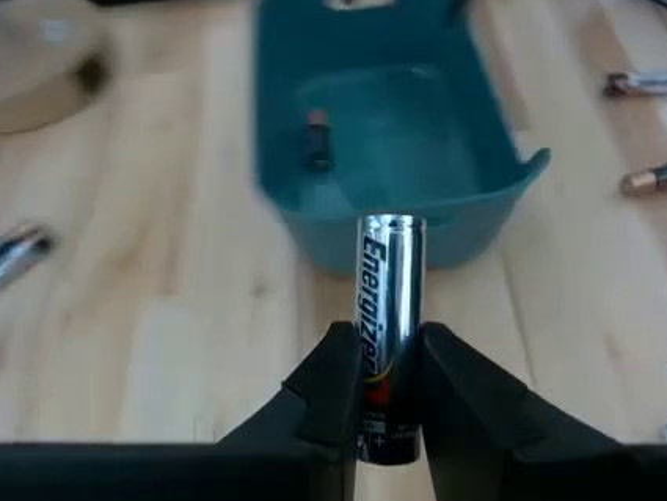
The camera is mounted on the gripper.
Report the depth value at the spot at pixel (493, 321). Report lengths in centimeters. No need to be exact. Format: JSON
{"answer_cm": 29}
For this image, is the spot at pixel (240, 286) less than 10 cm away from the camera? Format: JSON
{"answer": false}
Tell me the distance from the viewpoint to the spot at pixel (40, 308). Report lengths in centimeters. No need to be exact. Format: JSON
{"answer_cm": 33}
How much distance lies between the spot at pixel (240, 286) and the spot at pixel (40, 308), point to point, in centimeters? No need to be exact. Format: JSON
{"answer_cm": 13}
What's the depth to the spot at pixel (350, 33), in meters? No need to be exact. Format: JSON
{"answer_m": 0.39}
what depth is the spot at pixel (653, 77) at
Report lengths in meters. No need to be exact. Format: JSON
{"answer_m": 0.37}
